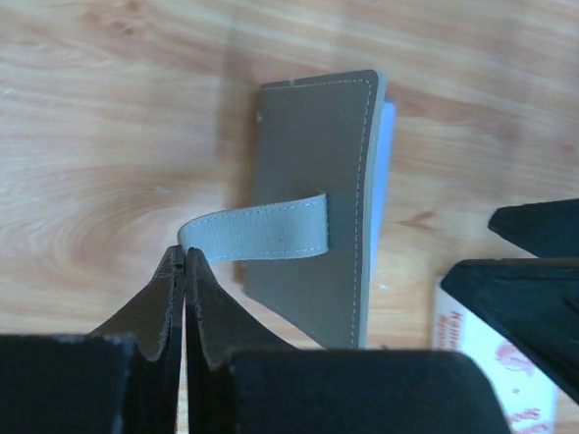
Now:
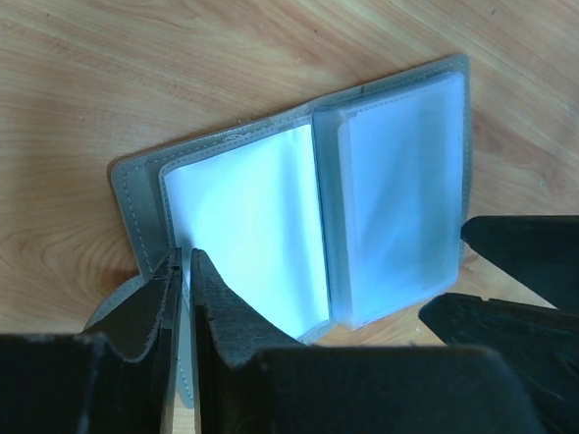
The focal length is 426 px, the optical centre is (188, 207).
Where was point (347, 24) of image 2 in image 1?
[230, 38]
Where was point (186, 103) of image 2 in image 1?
[110, 120]
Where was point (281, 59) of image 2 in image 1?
[178, 75]
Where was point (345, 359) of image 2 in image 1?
on the gripper
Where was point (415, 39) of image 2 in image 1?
[298, 37]
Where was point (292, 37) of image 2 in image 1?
[184, 58]
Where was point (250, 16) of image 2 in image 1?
[146, 50]
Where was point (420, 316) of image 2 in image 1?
moved
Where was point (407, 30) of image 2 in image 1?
[288, 32]
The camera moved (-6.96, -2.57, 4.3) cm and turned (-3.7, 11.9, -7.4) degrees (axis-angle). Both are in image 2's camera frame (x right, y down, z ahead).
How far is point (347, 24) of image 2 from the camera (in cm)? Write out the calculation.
In image 1: (230, 38)
Lens distortion: small
Corrected for the turn = (230, 38) rotated by (3.7, -11.9, 7.4) degrees = (165, 7)
Shift in x = 165 - 347 = -182 px
Pixels from centre = 165 - 188 = -23 px
Depth = (focal length * move right - pixels from centre * move ahead) / shift = (426 * (-6.96) - (-23) * 4.3) / (-182) = (-2964.96 - (-98.9)) / (-182) = -2866.06 / (-182) = 15.7 cm
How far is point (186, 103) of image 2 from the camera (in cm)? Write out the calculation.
In image 1: (110, 120)
Lens distortion: small
Corrected for the turn = (110, 120) rotated by (3.7, -11.9, 7.4) degrees = (27, 69)
Shift in x = 27 - 186 = -159 px
Pixels from centre = 27 - 188 = -161 px
Depth = (focal length * move right - pixels from centre * move ahead) / shift = (426 * (-6.96) - (-161) * 4.3) / (-159) = (-2964.96 - (-692.3)) / (-159) = -2272.66 / (-159) = 14.3 cm
